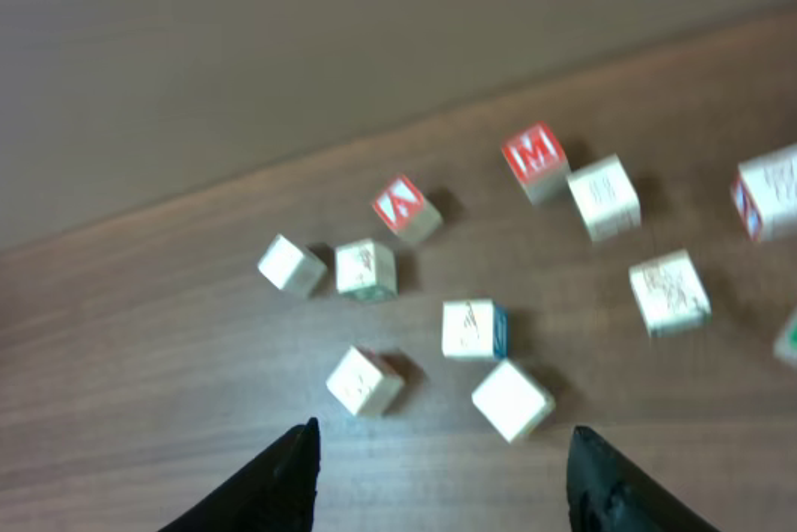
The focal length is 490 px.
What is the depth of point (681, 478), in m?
0.243
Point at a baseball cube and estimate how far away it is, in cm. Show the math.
Position in the image: (781, 189)
Edge pixels: (767, 156), (795, 232)
Size in pixels = sqrt((795 - 767)**2 + (232 - 156)**2) = 81 px
Real size ~ 4.2 cm
Distance from the camera = focal length * real size / size in pixels = 490 * 4.2 / 81 = 25.4 cm
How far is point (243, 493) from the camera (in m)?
0.065
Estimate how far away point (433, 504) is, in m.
0.287
